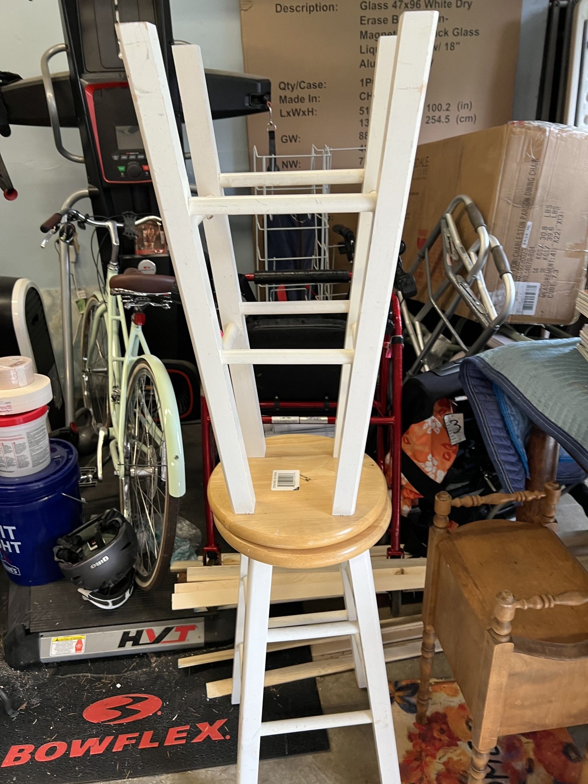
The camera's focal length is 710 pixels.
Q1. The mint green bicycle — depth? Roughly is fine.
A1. ~2.3 m.

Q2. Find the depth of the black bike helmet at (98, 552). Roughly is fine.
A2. ~2.0 m.

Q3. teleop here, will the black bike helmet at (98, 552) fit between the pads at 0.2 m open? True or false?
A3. False.

